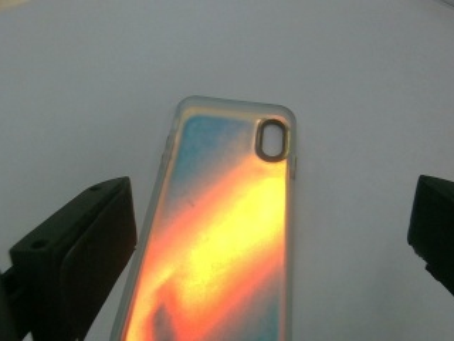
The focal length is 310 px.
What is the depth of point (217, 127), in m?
0.197
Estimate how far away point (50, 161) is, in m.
0.176
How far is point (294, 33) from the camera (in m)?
0.252
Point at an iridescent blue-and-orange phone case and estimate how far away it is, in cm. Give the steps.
Pixel: (220, 235)
Endpoints: (147, 218), (290, 222)
Apparent size = sqrt((290 - 147)^2 + (222 - 218)^2) = 143 px
True size ≈ 7.6 cm
Depth = focal length * true size / apparent size = 310 * 7.6 / 143 = 16.5 cm
